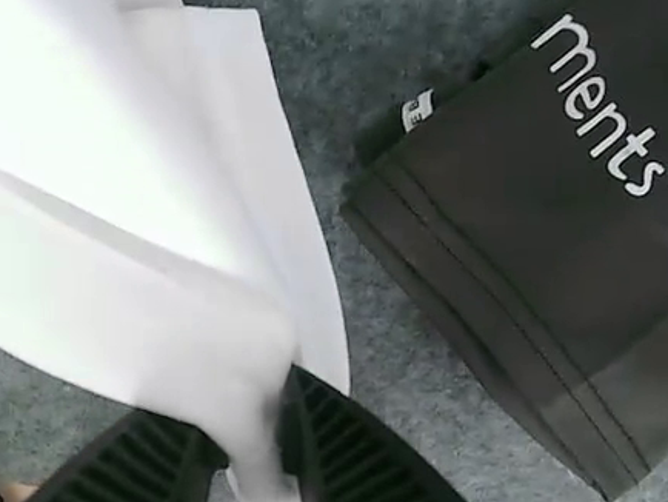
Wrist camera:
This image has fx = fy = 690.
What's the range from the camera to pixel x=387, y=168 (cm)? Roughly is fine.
around 20 centimeters
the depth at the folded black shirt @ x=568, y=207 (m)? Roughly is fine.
around 0.22 meters
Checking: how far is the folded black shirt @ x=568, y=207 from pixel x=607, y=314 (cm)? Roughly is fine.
around 4 centimeters
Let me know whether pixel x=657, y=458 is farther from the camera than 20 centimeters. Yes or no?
yes
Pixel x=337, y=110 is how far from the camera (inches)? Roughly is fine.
around 9 inches
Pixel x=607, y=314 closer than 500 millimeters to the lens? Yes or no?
yes
